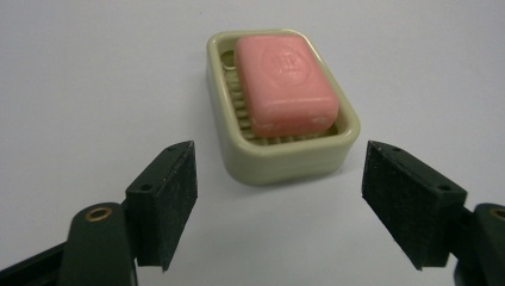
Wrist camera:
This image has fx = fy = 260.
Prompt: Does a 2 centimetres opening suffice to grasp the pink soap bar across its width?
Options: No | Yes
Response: No

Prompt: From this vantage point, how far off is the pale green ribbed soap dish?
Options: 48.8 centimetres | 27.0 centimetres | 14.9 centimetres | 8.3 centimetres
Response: 14.9 centimetres

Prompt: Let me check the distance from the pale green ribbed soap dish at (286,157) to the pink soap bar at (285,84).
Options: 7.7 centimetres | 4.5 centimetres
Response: 4.5 centimetres

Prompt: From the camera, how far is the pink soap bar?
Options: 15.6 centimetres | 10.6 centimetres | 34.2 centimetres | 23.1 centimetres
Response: 15.6 centimetres

